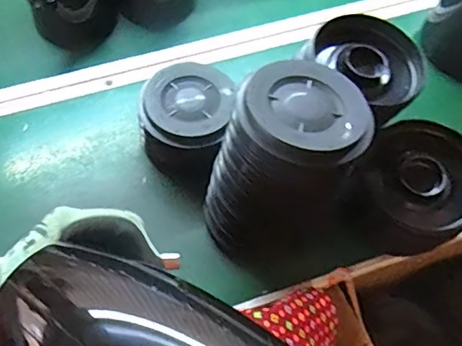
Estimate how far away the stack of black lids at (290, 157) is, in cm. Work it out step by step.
Edges: (333, 69), (227, 255)
Actual size ≈ 22.7 cm
Size in the image = √((333 − 227)² + (255 − 69)²) = 214 px
Focal length ≈ 510 px
Distance from the camera = focal length × actual size / size in the image = 510 × 22.7 / 214 = 54.1 cm
